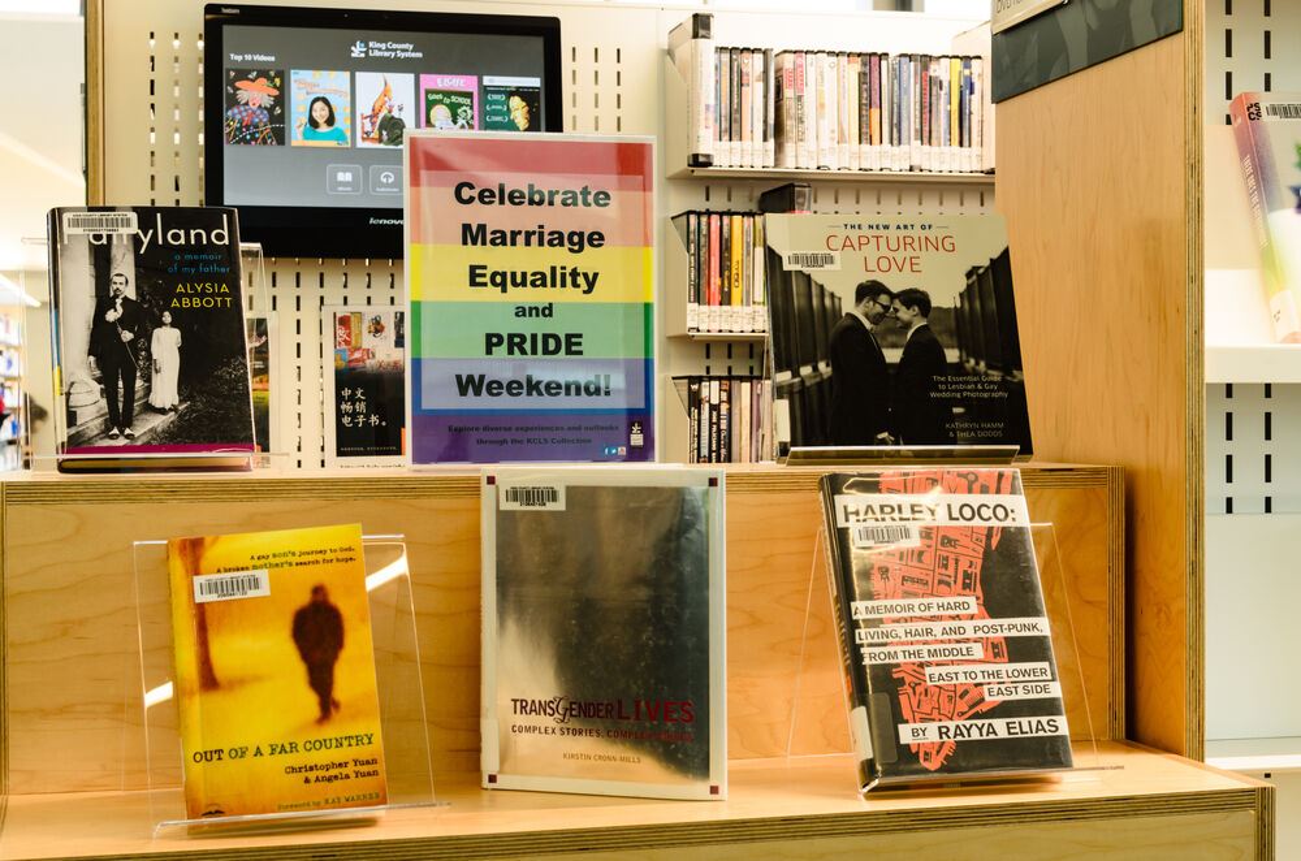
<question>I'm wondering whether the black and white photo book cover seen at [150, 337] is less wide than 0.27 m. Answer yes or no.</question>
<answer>Yes</answer>
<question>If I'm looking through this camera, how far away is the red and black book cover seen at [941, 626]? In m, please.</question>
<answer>~1.432 m</answer>
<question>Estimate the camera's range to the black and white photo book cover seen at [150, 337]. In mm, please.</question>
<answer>~1481 mm</answer>
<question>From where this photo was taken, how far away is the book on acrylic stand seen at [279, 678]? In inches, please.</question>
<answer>~53.3 in</answer>
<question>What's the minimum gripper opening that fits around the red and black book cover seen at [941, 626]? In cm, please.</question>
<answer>~16.0 cm</answer>
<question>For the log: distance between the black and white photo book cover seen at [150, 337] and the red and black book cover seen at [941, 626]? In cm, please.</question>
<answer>~66.1 cm</answer>
